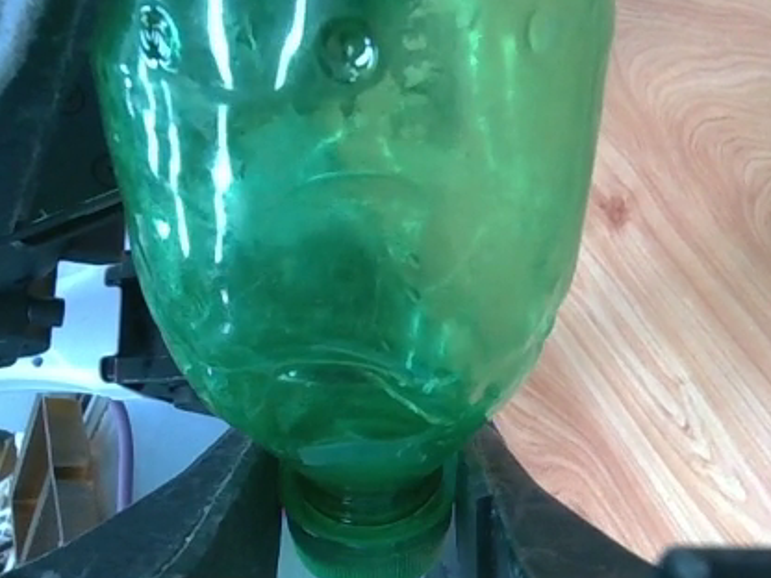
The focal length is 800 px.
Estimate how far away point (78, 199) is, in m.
0.131
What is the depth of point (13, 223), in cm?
11.8
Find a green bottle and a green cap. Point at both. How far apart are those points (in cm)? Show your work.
Green bottle: pixel (354, 37), depth ~ 7.8 cm
Green cap: pixel (360, 556), depth ~ 12.7 cm
Difference in the image plane ~ 6.5 cm
Depth difference = 12.7 - 7.8 = 4.9 cm
Total distance = sqrt(difference in the image plane**2 + depth difference**2) = sqrt(6.5**2 + 4.9**2) = 8.1 cm
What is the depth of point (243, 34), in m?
0.078
